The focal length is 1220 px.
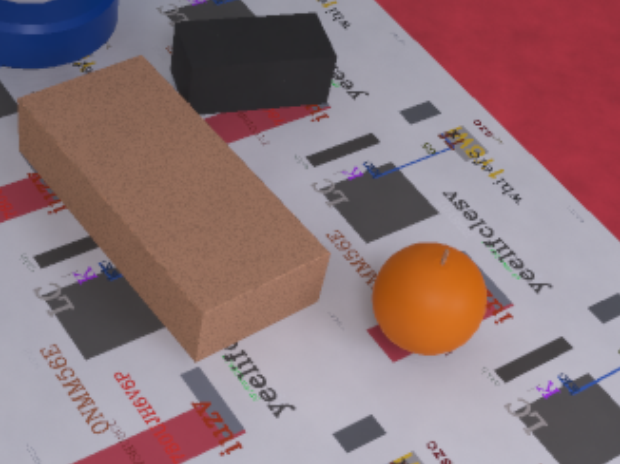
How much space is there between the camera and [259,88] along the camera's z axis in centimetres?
78.6

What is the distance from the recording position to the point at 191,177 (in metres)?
0.686

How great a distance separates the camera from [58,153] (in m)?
0.692

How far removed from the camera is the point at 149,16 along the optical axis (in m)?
0.847

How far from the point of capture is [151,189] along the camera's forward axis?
675 millimetres

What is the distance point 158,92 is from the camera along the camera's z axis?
2.398 feet

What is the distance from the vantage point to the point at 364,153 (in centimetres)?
78.8

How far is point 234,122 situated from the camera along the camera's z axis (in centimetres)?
78.7
